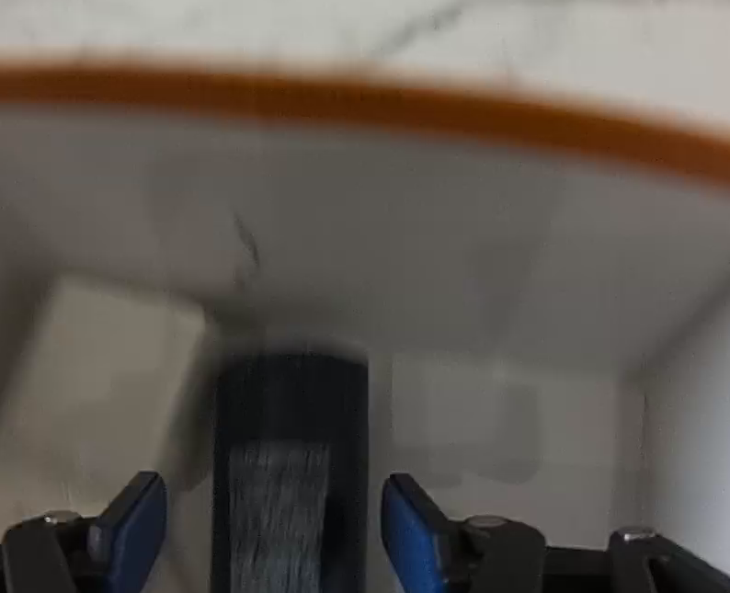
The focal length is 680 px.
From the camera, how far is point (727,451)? 0.147 m
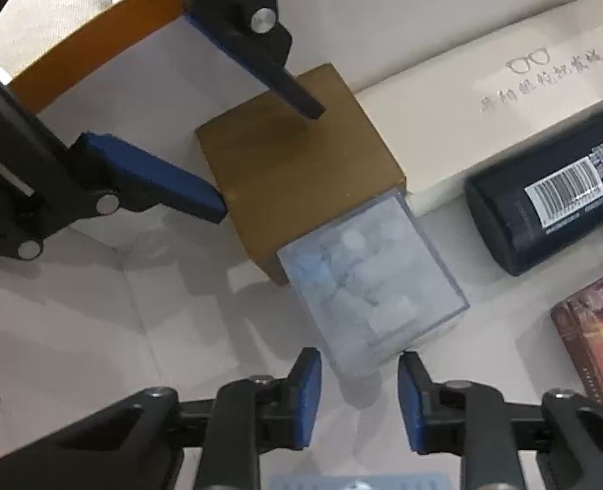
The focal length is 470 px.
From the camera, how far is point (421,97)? 0.181 m
